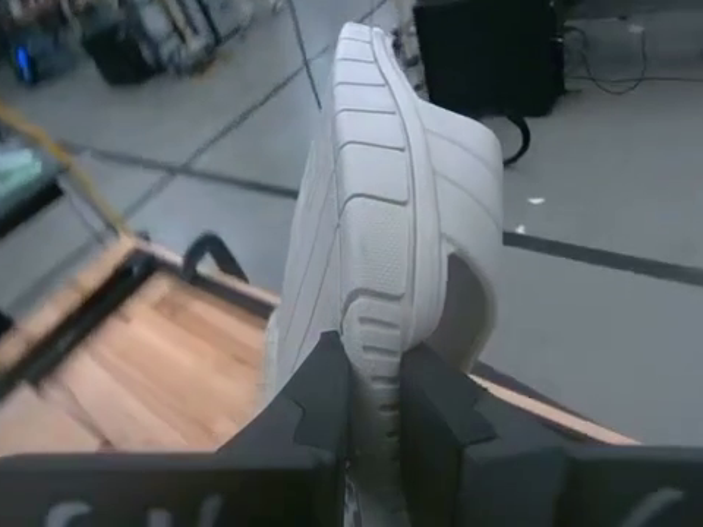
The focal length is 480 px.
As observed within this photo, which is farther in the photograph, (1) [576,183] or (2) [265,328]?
(1) [576,183]

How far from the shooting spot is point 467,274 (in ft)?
0.359

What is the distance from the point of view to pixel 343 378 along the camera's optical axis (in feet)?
0.262

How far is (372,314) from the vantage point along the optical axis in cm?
9.5

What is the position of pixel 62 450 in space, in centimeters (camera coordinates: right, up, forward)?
(-26.1, -16.8, 40.8)

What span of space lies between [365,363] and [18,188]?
1.041m

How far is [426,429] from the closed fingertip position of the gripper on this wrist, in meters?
0.035

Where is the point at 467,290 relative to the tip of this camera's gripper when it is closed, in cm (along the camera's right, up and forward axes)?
(2.2, 1.3, 0.1)

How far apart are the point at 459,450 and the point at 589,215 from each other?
6.783 ft

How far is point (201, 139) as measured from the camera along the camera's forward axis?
3.354 m

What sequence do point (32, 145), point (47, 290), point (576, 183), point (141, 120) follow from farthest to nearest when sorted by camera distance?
point (141, 120) → point (47, 290) → point (576, 183) → point (32, 145)

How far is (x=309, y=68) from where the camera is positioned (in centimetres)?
369.1

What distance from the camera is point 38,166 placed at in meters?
0.910

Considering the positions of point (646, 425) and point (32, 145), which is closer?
point (32, 145)

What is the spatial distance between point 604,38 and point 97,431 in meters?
3.147

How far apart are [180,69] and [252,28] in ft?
3.061

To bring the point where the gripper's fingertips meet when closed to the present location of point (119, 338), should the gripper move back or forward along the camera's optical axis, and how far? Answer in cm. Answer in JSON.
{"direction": "forward", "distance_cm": 60.3}

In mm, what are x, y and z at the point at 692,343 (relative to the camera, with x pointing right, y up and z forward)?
(1000, -235, 1435)

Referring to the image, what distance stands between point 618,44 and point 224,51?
11.375ft

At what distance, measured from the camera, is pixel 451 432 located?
0.066 meters

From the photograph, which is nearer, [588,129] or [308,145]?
[588,129]

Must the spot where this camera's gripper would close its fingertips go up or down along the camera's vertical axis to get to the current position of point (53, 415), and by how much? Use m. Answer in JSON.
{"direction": "down", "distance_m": 0.127}

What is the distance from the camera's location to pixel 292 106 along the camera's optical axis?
3305 mm

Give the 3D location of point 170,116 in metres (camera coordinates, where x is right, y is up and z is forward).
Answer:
(-1.510, 1.228, 3.863)

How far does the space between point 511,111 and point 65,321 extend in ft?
7.288

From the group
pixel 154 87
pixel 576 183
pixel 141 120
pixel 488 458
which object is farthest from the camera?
pixel 154 87

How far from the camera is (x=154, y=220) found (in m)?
2.752
